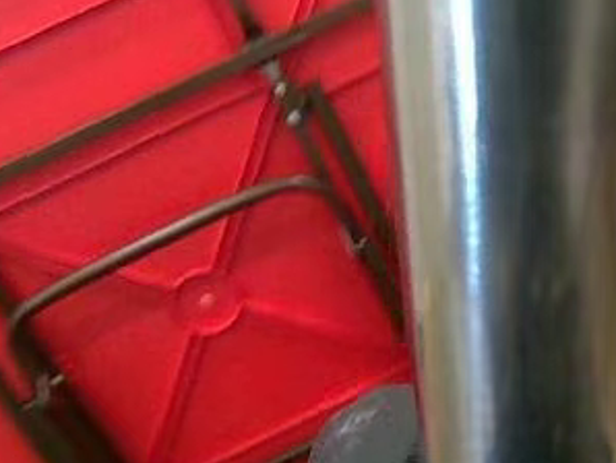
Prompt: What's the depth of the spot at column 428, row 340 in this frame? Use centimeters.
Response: 6.0 cm

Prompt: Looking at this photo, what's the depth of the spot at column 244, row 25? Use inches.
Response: 33.1 in

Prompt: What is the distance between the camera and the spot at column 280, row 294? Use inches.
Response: 36.2 in

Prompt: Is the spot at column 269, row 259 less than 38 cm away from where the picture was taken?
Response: nope

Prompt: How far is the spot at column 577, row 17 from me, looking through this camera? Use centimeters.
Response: 5.5 cm

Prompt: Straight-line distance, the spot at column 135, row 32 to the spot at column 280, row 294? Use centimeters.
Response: 30.0 cm

